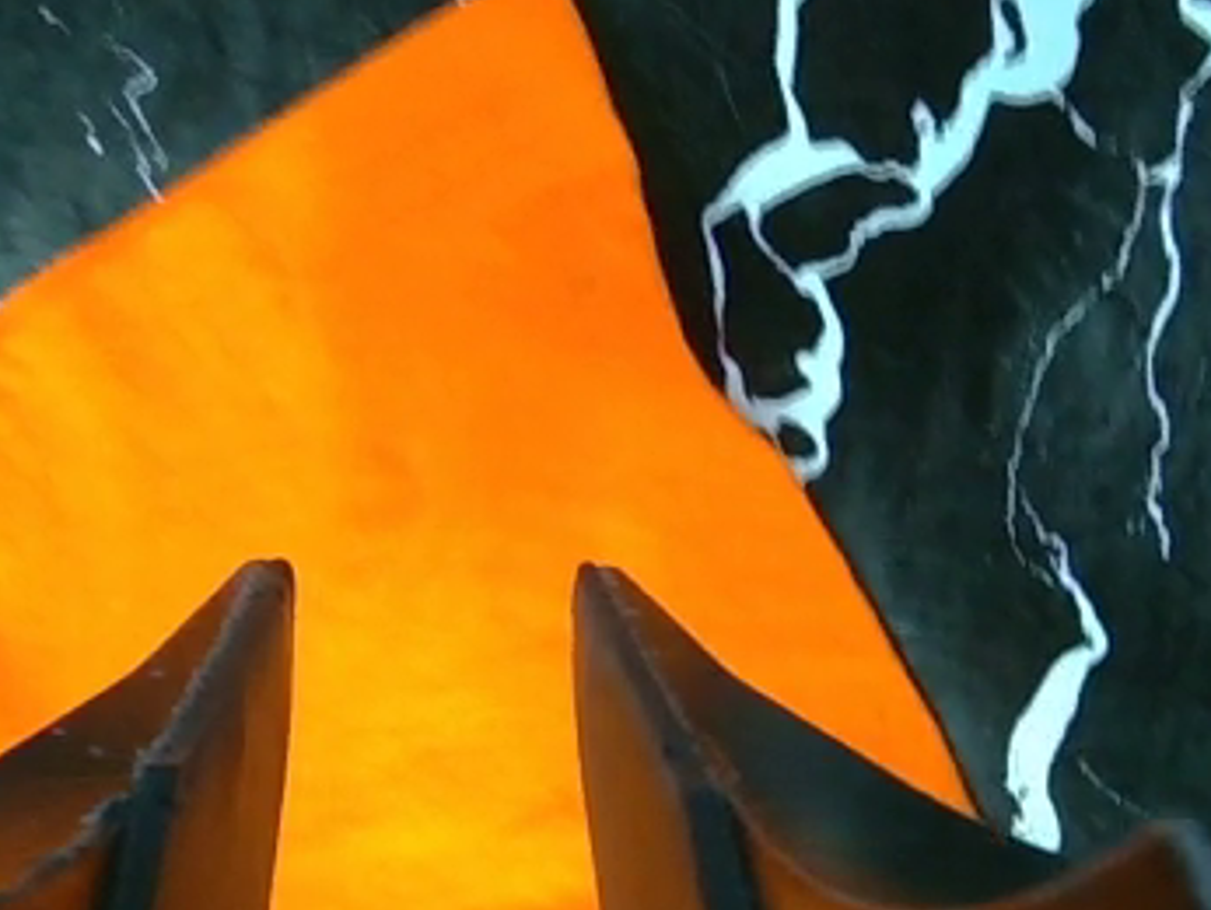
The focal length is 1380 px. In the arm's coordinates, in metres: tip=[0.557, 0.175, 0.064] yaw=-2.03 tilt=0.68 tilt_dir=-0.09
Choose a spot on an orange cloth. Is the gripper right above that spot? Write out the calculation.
Orange cloth: pixel (379, 355)
Spot straight below the gripper: (528, 474)
Offset right in the image ≈ -0.021 m
Offset up in the image ≈ 0.018 m
Image right, in the arm's axes = (cos(yaw), sin(yaw)) = (cos(-2.03), sin(-2.03)) = (-0.443, -0.896)
Image up, in the arm's axes = (-sin(yaw), cos(yaw)) = (0.896, -0.443)
Move = offset right × image right + offset up × image up = -0.021 × (-0.443, -0.896) + 0.018 × (0.896, -0.443) = (0.025, 0.011) m
Target = tip + move = (0.557, 0.175) + (0.025, 0.011) = (0.582, 0.186) m
Length of the move = √(0.025² + 0.011²) = 0.027 m
Lined up (within 0.02 m)? 0.027 ≥ 0.02, so no
